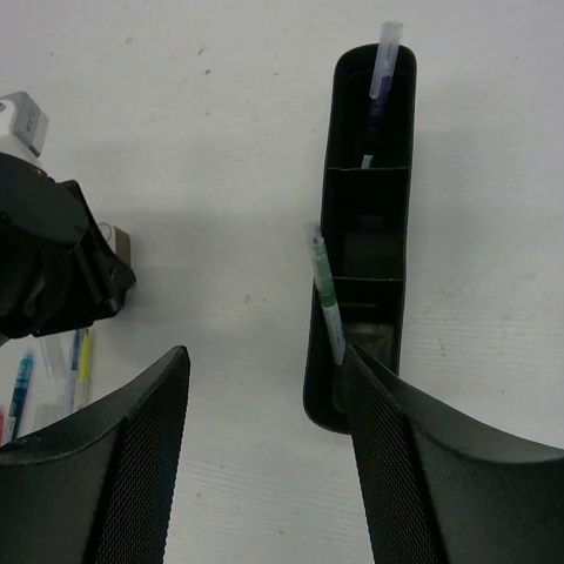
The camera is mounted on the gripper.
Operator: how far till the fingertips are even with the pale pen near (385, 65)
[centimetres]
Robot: 21 cm.
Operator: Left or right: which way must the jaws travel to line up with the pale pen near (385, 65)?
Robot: Right.
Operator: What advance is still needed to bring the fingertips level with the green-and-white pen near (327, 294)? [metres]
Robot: 0.09 m.
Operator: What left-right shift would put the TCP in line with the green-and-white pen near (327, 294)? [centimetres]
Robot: Right 3 cm.
